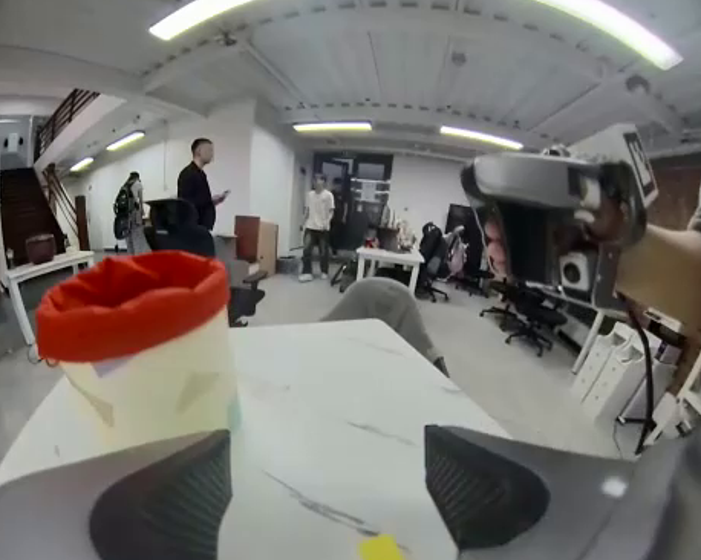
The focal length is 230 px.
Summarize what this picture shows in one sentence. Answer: A wide-angle view from a gripper shows a white marble-patterned table with a red-lined bin on it, in a large workspace with people, desks and office chairs in the background.
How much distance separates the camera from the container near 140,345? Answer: 0.11 meters
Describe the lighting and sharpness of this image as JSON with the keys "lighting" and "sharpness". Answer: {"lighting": "bright overhead strip lights", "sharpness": "somewhat soft and blurry"}
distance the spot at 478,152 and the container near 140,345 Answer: 5.41 meters
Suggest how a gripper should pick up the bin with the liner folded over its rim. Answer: Grip the sides gently, below the liner.
